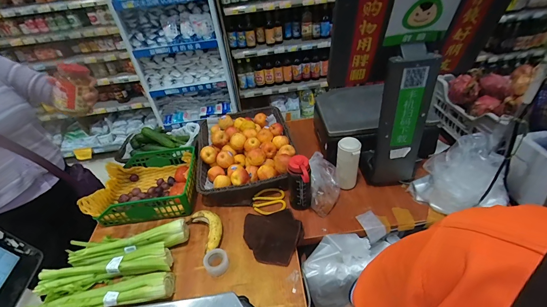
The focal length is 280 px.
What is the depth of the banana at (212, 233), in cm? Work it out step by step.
Edges: (195, 212), (218, 247)
Real size: about 11.8 cm
Apparent size = sqrt((218 - 195)^2 + (247 - 212)^2) = 42 px
Depth = focal length * real size / apparent size = 280 * 11.8 / 42 = 78.7 cm
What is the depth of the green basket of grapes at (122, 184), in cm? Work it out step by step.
Edges: (77, 201), (195, 185)
Real size: about 39.1 cm
Apparent size = sqrt((195 - 77)^2 + (201 - 185)^2) = 119 px
Depth = focal length * real size / apparent size = 280 * 39.1 / 119 = 92.0 cm
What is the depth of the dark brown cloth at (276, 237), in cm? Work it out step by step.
Edges: (243, 235), (302, 235)
Real size: about 16.0 cm
Apparent size = 302 - 243 = 59 px
Depth = focal length * real size / apparent size = 280 * 16.0 / 59 = 75.9 cm
